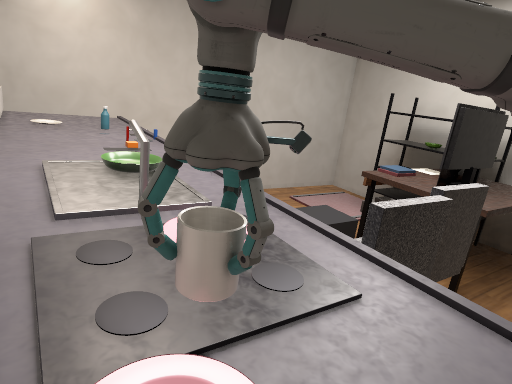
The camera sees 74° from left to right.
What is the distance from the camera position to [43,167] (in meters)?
1.348

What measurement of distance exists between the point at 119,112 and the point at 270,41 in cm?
204.5

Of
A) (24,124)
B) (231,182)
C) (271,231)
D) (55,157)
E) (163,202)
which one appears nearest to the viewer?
(271,231)

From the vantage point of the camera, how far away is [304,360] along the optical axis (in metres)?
0.556

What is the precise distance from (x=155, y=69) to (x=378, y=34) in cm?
373.1

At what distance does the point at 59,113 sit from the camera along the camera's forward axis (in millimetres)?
3251

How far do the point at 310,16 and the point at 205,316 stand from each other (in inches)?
20.34

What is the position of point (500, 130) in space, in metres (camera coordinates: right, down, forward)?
(2.242, -0.564, 3.125)

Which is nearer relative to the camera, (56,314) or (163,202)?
(56,314)

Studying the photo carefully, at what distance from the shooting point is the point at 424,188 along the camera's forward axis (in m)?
2.802

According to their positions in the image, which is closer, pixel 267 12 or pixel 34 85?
pixel 267 12

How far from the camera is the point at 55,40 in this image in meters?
3.066

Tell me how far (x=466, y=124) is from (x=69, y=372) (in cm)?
311.2

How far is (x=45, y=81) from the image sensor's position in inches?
122.69

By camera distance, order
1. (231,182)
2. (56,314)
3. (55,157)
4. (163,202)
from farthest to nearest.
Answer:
(55,157) > (163,202) > (56,314) > (231,182)

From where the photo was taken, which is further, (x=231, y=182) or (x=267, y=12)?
(x=231, y=182)

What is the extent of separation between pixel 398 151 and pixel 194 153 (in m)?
4.800

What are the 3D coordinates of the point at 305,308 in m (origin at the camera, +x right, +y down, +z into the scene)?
(0.098, 0.230, 0.672)

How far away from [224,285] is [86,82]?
3.502 meters

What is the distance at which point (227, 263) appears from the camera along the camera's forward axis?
40.3 centimetres

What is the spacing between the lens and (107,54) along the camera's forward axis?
3.323m

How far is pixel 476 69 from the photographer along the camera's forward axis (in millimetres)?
266

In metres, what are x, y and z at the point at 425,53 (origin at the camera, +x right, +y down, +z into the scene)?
(0.132, -0.108, 0.266)
